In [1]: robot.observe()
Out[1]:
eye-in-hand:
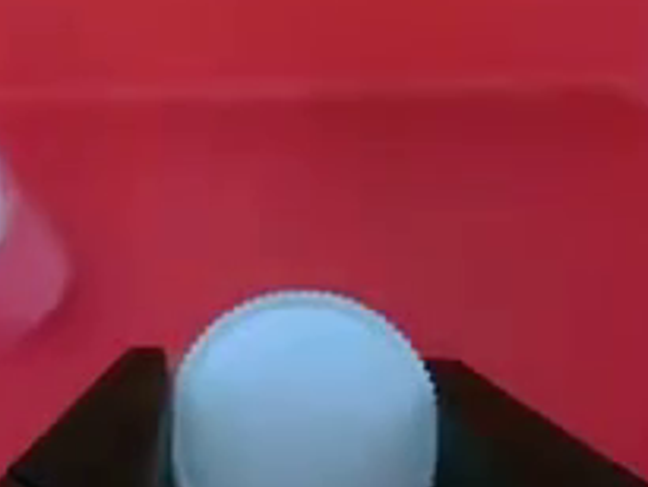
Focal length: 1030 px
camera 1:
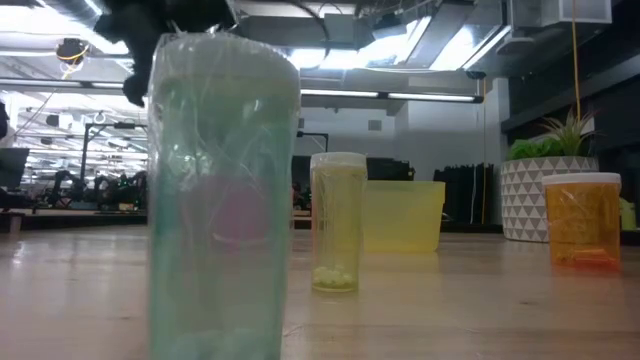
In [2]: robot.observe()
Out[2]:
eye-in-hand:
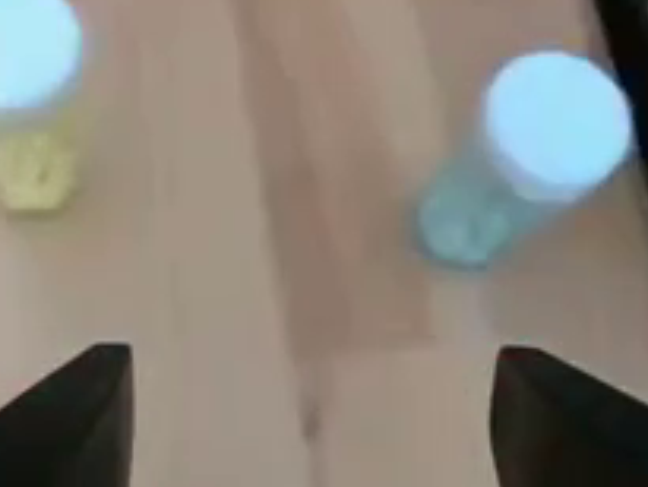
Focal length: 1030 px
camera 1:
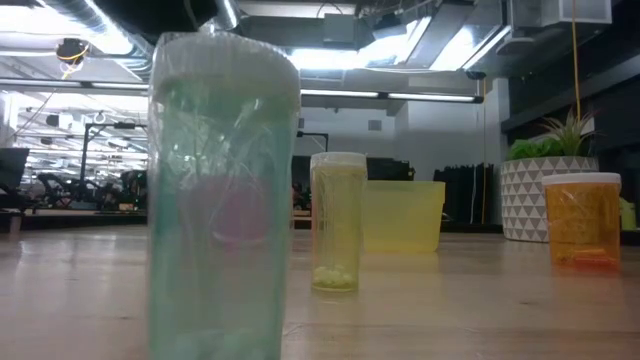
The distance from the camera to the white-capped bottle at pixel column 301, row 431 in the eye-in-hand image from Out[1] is 10 centimetres.
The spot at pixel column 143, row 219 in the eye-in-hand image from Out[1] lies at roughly 21 centimetres from the camera.
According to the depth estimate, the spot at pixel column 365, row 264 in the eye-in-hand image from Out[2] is 24 centimetres from the camera.
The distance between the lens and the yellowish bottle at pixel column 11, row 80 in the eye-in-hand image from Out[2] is 17 centimetres.
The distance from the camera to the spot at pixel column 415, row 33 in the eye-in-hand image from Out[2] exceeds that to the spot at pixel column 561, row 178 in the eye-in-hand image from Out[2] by 8 centimetres.
